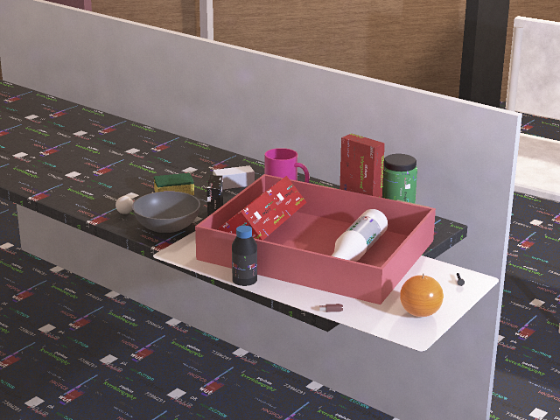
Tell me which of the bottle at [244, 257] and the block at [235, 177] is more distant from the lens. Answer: block
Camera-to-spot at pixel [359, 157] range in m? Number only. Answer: 2.25
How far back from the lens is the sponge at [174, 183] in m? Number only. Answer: 2.40
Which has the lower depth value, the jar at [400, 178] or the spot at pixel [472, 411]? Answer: jar at [400, 178]
